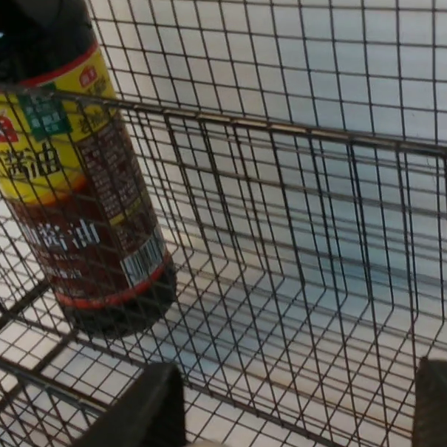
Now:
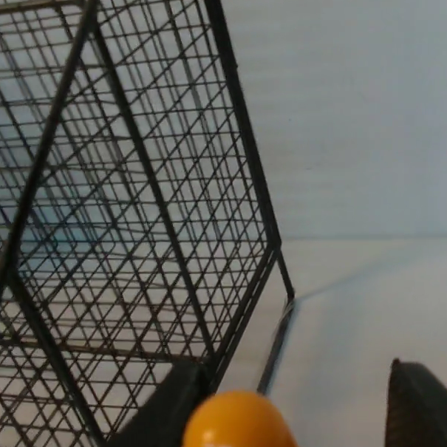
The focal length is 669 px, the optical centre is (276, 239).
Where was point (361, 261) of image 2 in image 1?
out of view
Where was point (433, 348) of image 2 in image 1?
out of view
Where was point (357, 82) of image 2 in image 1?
out of view
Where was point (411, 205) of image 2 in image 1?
out of view
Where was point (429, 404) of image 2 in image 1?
on the gripper
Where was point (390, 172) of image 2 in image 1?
out of view
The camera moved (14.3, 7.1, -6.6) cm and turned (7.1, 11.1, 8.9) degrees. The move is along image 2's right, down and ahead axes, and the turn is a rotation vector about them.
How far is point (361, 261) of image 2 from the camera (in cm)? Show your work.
Same point in image 1: out of view, so can't triangulate
Depth by eye ≈ 41.4 cm
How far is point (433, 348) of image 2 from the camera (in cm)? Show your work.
Same point in image 1: out of view, so can't triangulate
Depth by eye ≈ 34.3 cm
